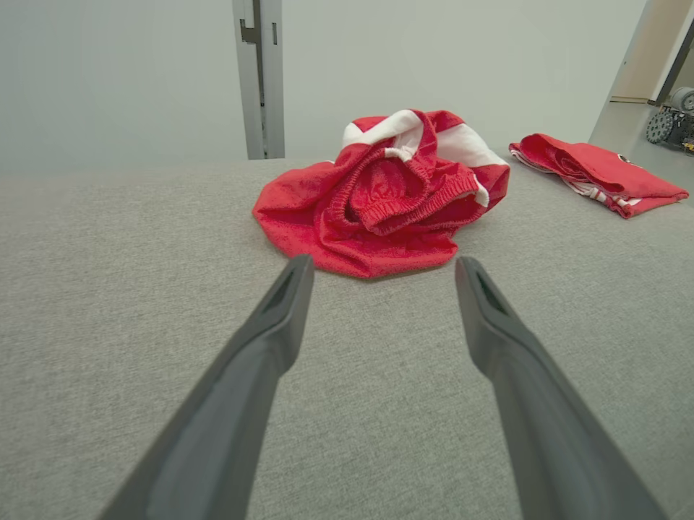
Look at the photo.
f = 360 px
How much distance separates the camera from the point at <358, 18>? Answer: 65.0 centimeters.
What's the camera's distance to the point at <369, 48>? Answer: 68.9 centimeters.
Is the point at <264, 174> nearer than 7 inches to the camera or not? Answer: No.
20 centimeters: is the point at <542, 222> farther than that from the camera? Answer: Yes.
